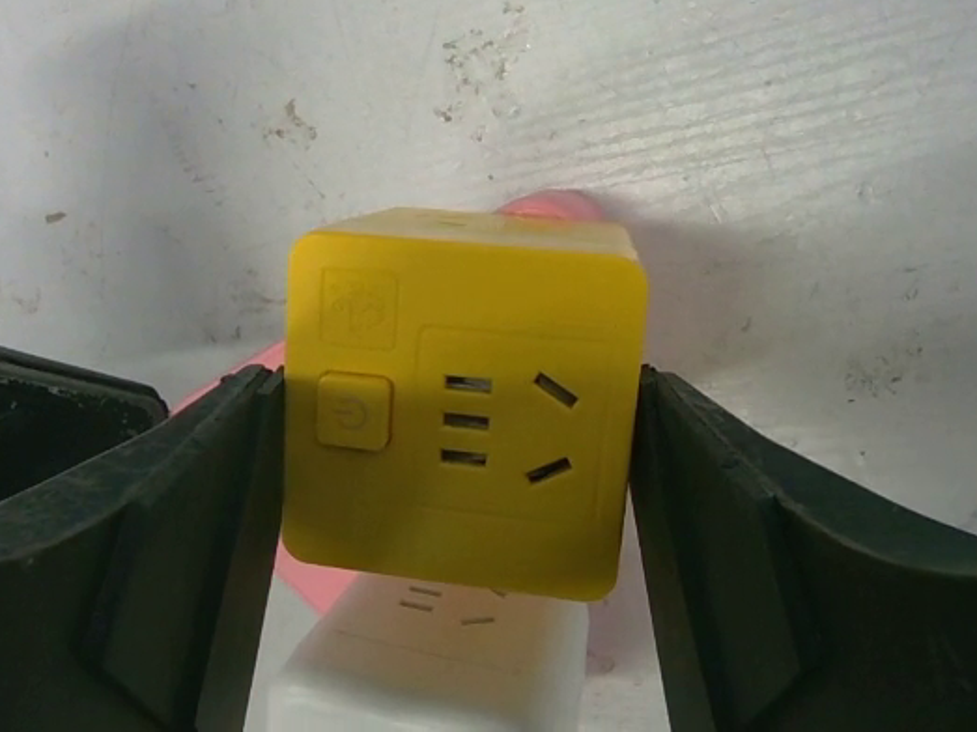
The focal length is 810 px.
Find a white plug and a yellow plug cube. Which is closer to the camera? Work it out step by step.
White plug: pixel (430, 656), depth: about 16.1 cm
Yellow plug cube: pixel (467, 312), depth: about 12.9 cm
Comparison: 12.9 < 16.1
Answer: yellow plug cube
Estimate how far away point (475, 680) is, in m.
0.15
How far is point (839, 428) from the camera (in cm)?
19.1
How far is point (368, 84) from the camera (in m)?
0.24
